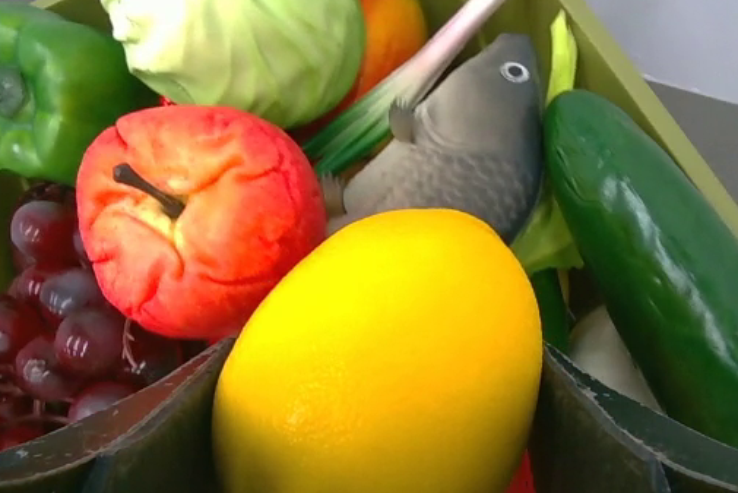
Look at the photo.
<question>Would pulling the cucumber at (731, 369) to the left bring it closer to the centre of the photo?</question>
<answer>Yes</answer>
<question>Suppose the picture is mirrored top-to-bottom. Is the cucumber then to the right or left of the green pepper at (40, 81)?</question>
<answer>Right</answer>
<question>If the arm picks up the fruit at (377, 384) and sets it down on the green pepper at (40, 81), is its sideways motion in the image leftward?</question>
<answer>Yes</answer>
